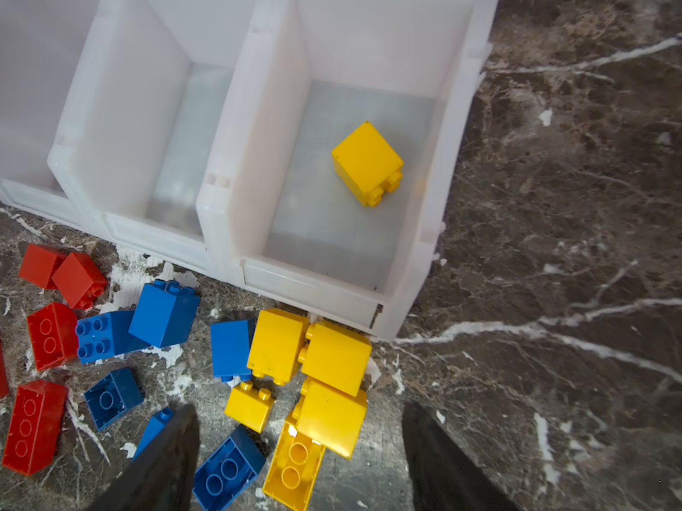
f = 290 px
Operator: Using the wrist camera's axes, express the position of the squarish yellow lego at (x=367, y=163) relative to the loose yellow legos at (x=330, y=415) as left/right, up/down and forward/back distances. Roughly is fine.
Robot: 3 centimeters to the right, 15 centimeters up, 1 centimeter forward
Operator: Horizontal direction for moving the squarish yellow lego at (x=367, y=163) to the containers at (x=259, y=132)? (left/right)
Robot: Left
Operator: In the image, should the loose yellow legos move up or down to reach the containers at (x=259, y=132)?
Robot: Up
